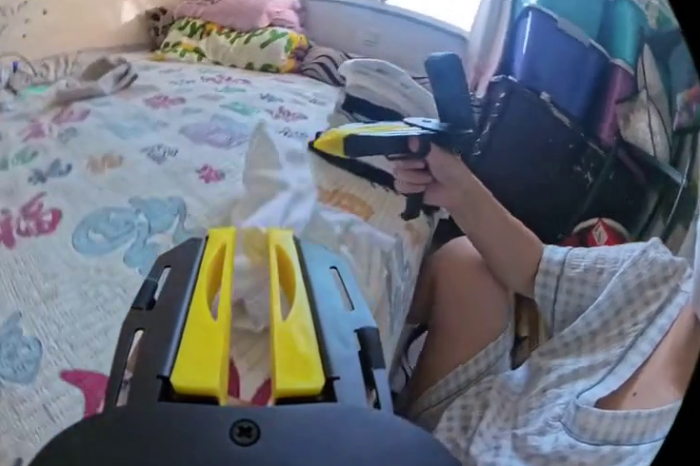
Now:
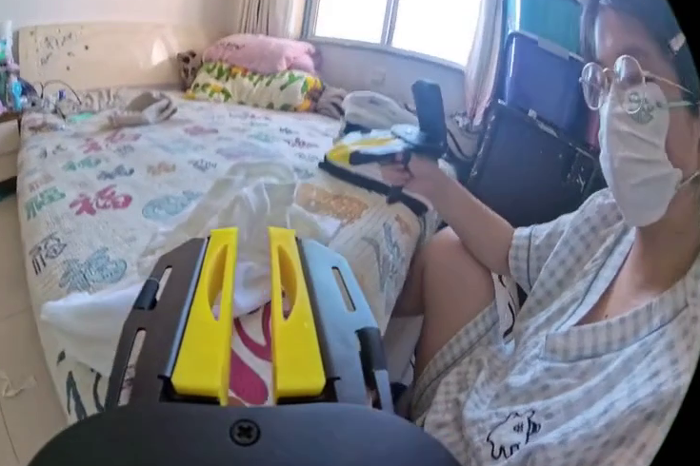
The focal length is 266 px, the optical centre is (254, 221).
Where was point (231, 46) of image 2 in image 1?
[206, 1]
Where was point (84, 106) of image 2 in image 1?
[39, 76]
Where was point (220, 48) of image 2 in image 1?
[193, 3]
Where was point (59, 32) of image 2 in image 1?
[15, 0]
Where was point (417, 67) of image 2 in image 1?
[414, 29]
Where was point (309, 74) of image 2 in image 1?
[293, 31]
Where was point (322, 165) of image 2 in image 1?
[313, 149]
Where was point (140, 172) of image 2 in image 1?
[79, 169]
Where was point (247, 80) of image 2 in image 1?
[223, 37]
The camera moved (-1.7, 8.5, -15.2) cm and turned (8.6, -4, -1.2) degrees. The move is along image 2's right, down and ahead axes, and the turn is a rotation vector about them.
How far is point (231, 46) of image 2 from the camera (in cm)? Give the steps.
Same point in image 1: (206, 1)
Lens distortion: too large to triangulate
Estimated depth ≈ 200.1 cm
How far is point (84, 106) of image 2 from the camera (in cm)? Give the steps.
Same point in image 1: (39, 76)
Lens distortion: too large to triangulate
Estimated depth ≈ 140.9 cm
